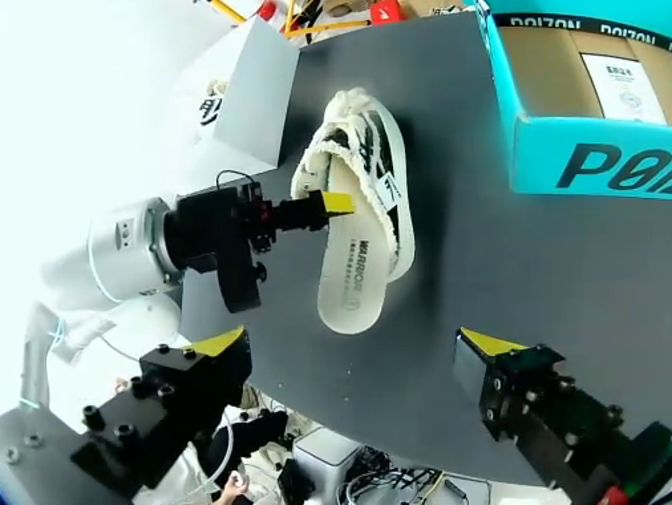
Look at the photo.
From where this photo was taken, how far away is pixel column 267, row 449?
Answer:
About 45.3 inches.
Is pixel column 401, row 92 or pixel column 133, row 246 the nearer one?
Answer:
Pixel column 133, row 246, by the look of it.
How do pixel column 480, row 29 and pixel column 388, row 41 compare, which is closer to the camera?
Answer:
The closer one is pixel column 480, row 29.
